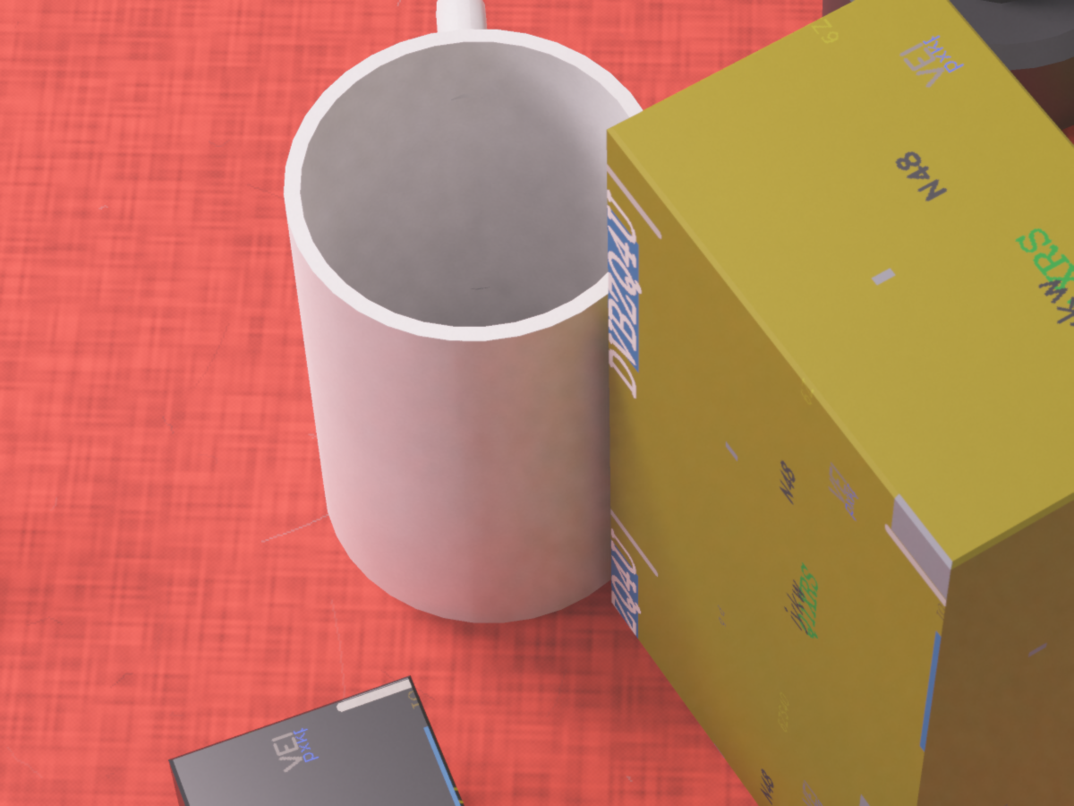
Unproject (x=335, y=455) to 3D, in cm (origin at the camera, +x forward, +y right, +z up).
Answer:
(76.2, -4.0, -1.0)

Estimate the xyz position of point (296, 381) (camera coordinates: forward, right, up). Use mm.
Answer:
(820, -52, 5)

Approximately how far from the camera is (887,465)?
24.01 inches

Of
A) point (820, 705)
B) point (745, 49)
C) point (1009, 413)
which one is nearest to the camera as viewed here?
point (1009, 413)

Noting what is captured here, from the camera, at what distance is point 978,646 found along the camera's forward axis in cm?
63.2

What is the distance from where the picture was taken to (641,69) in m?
0.862

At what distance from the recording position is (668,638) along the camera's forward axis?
76.4 cm

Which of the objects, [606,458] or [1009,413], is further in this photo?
[606,458]

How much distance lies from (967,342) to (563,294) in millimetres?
189

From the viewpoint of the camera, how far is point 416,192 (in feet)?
2.524

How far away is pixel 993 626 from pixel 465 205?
0.191m

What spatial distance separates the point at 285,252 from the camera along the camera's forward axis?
2.747 feet

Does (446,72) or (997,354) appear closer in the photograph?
(997,354)

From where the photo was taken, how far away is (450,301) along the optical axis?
0.807 m

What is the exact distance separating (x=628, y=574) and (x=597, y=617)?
24 millimetres

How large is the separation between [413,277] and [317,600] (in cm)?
7.0

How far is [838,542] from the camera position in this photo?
2.107ft
